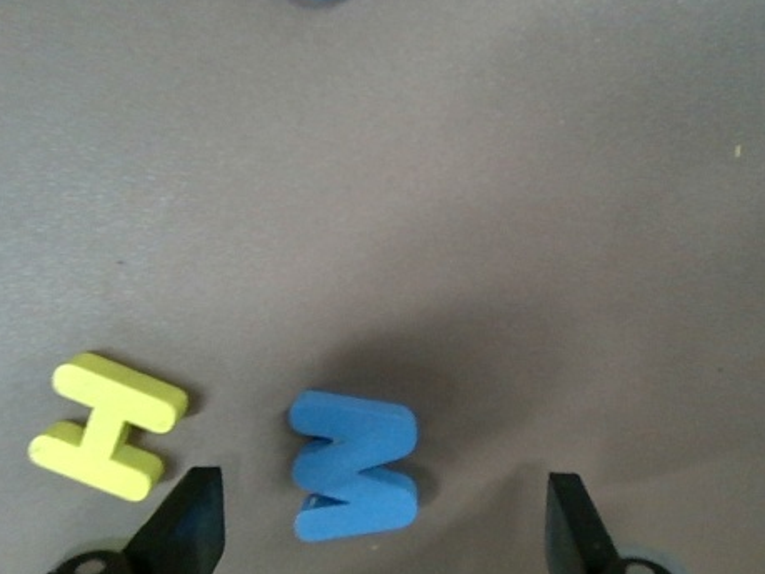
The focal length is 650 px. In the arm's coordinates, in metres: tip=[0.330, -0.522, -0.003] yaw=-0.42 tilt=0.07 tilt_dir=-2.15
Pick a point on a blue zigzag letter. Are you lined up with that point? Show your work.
Blue zigzag letter: pixel (359, 498)
Spot straight below the gripper: (384, 511)
Error right in the image: about -0.006 m
Error up in the image: about 0.004 m
Image right, in the arm's axes = (cos(yaw), sin(yaw)) = (cos(-0.42), sin(-0.42)) = (0.913, -0.408)
Image up, in the arm's axes = (-sin(yaw), cos(yaw)) = (0.408, 0.913)
Move = error right * image right + error up * image up = -0.006 * (0.913, -0.408) + 0.004 * (0.408, 0.913) = (-0.004, 0.006) m
Goal = tip + move = (0.330, -0.522) + (-0.004, 0.006) = (0.326, -0.516) m
Length of the move = sqrt((-0.004)^2 + 0.006^2) = 0.007 m
Lined up (within 0.02 m)? 0.007 < 0.02, so yes
